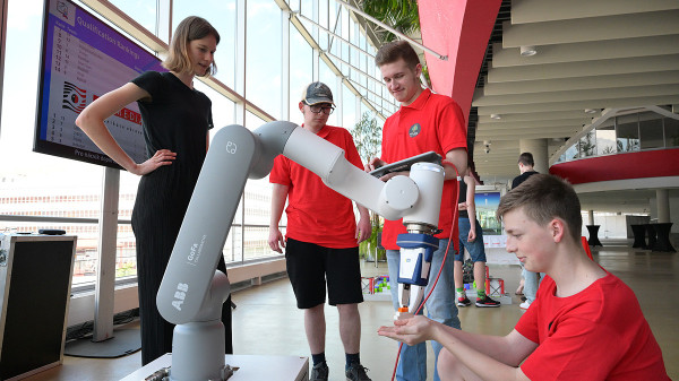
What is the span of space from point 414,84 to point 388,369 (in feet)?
4.85

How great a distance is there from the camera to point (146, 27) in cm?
386

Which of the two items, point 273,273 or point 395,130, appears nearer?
point 395,130

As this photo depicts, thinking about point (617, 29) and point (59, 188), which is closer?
point (59, 188)

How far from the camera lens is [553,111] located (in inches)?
282

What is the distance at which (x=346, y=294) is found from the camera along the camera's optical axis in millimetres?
1976

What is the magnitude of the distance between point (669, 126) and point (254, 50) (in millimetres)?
13551

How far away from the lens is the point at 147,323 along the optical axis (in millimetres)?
1197

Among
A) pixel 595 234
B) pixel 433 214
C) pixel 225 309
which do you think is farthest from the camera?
pixel 595 234

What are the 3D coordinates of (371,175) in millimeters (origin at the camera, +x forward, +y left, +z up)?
(878, -62, 28)

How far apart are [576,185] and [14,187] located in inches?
630

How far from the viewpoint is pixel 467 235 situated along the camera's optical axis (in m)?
4.04

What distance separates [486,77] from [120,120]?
173 inches

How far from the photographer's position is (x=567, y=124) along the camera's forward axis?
26.3 feet

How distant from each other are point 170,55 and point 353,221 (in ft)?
3.49

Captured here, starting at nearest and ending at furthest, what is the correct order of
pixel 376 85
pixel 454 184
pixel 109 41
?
pixel 454 184, pixel 109 41, pixel 376 85

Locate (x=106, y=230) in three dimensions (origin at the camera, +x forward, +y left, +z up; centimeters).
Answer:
(299, 153, -26)

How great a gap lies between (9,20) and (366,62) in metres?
10.6

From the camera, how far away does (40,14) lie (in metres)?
2.85

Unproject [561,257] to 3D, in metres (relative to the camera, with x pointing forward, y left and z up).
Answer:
(1.00, -0.49, -0.15)

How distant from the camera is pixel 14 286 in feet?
7.07

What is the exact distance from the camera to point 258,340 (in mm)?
2936

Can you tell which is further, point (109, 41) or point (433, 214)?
point (109, 41)
